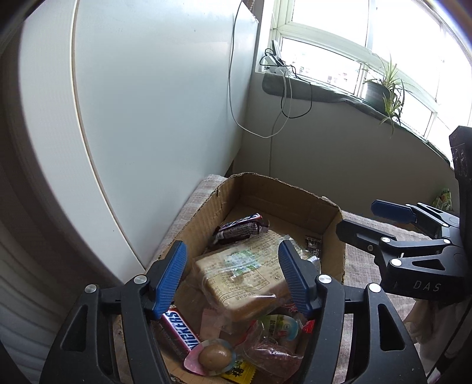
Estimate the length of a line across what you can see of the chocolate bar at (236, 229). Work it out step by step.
Actual size ~ 7.6 cm
Edge pixels: (212, 238), (267, 220)
Apparent size = sqrt((267 - 212)**2 + (238 - 220)**2) = 58 px
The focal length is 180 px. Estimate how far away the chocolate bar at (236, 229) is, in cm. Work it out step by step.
Depth = focal length * actual size / apparent size = 180 * 7.6 / 58 = 23.6 cm
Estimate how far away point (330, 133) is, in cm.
57.7
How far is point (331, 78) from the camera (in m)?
0.990
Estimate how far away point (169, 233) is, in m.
0.256
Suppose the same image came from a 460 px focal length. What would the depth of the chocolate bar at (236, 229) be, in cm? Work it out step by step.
Depth = focal length * actual size / apparent size = 460 * 7.6 / 58 = 60.3 cm
